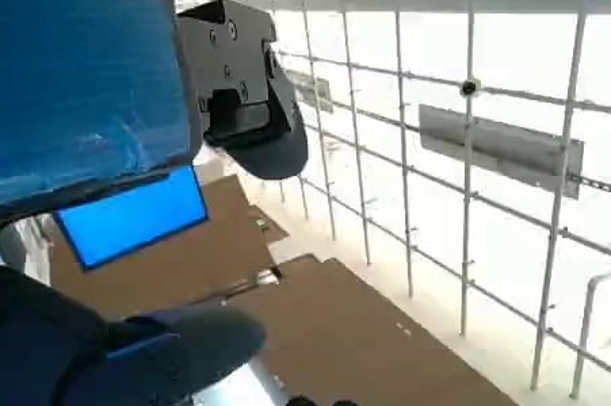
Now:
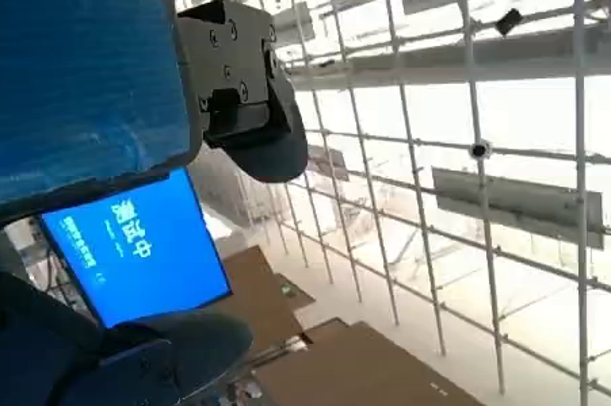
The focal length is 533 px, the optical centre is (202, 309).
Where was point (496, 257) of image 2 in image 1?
[473, 201]
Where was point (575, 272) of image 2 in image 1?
[548, 221]
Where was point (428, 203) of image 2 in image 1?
[411, 142]
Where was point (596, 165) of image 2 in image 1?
[585, 112]
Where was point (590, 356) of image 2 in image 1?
[550, 304]
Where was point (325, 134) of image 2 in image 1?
[313, 61]
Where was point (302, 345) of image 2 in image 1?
[274, 279]
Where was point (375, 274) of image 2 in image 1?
[351, 211]
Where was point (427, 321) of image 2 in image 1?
[398, 262]
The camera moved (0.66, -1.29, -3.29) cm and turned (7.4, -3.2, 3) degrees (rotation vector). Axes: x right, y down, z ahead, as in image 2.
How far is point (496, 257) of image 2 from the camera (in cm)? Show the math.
Same point in image 1: (473, 201)
Lens distortion: small
Without the rotation = (473, 201) rotated by (-7.4, 3.2, -3) degrees = (501, 254)
Disparity in x = 501 − 496 = 5 px, too small to triangulate
Estimated depth ≈ 308.5 cm
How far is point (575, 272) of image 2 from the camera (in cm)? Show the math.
Same point in image 1: (548, 221)
Lens distortion: small
Without the rotation = (548, 221) rotated by (-7.4, 3.2, -3) degrees = (583, 269)
Disparity in x = 583 − 575 = 8 px, too small to triangulate
Estimated depth ≈ 260.7 cm
